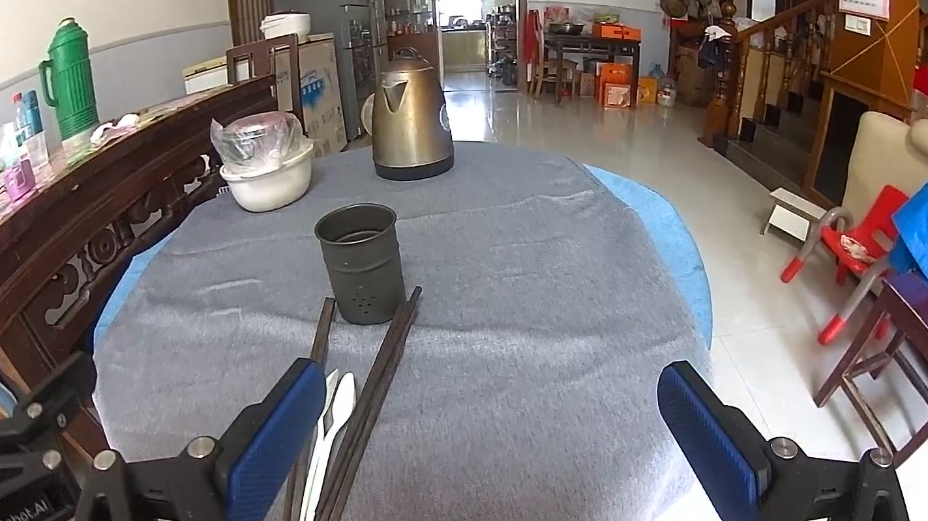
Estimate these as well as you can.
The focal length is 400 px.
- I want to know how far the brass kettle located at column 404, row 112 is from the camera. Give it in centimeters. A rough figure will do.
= 60
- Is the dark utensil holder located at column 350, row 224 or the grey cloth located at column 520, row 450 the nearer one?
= grey cloth
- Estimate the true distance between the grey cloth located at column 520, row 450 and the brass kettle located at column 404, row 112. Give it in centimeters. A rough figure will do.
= 52
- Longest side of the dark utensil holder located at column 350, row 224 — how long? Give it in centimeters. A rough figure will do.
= 11
